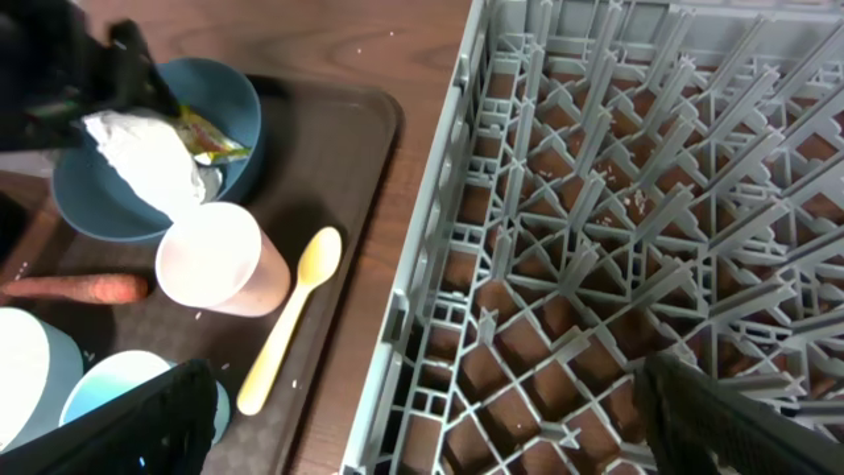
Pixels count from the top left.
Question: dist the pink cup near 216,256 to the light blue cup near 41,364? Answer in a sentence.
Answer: The real-world distance between the pink cup near 216,256 and the light blue cup near 41,364 is approximately 15.7 cm.

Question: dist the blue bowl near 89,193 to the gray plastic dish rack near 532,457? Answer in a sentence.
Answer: The vector from the blue bowl near 89,193 to the gray plastic dish rack near 532,457 has a length of 45.2 cm.

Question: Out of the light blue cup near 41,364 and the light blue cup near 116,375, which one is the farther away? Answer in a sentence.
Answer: Of the pair the light blue cup near 41,364 and the light blue cup near 116,375, the one farther out is the light blue cup near 41,364.

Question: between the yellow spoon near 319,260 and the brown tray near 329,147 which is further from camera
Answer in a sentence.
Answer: Comparing the yellow spoon near 319,260 with the brown tray near 329,147, the object at greater depth is the brown tray.

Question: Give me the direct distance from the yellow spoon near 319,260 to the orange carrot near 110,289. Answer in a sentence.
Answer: A straight line from the yellow spoon near 319,260 to the orange carrot near 110,289 would be 17.8 cm long.

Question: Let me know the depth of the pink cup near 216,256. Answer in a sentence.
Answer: The estimated depth of the pink cup near 216,256 from the camera is 31.5 cm.

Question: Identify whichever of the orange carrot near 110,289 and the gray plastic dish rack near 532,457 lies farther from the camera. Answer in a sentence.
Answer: Depth comparison of the orange carrot near 110,289 and the gray plastic dish rack near 532,457: the farther is the orange carrot.

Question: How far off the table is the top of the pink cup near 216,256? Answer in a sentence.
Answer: The top of the pink cup near 216,256 is 8.4 cm above the table.

